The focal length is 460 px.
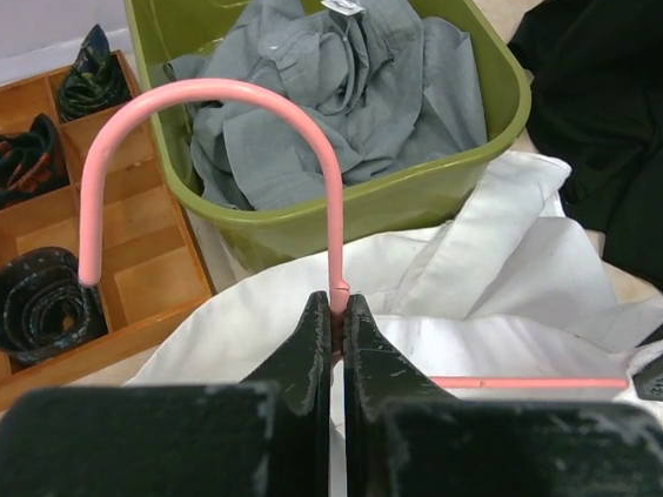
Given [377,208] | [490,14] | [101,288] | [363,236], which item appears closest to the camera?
[377,208]

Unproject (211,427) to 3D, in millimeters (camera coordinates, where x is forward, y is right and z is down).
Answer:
(33, -9, 13)

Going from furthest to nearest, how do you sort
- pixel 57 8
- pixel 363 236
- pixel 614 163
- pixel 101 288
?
pixel 57 8 → pixel 614 163 → pixel 101 288 → pixel 363 236

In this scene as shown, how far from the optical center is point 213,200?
15.11 inches

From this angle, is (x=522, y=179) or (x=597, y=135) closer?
(x=522, y=179)

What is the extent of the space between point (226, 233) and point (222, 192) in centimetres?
7.2

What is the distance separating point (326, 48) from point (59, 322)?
34.1 centimetres

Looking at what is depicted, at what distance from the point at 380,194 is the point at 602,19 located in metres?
0.281

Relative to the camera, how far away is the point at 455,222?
37.1 centimetres

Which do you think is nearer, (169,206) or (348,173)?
(348,173)

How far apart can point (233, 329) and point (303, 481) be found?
310mm

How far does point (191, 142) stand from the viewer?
43.2cm

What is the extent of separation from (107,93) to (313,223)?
33.2cm

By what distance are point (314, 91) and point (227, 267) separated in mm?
191

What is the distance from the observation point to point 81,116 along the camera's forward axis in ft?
1.646

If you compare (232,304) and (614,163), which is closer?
(232,304)

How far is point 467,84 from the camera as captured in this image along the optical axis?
1.265 feet

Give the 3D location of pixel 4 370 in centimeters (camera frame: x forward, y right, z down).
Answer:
(41.5, -29.6, 11.1)

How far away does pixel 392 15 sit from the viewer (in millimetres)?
407

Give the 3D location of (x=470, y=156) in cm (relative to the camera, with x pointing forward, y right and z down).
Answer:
(30.7, 9.4, -6.2)

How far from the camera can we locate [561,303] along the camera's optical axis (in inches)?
13.34

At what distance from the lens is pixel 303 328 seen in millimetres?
112

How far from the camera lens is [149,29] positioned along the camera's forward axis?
1.423 feet
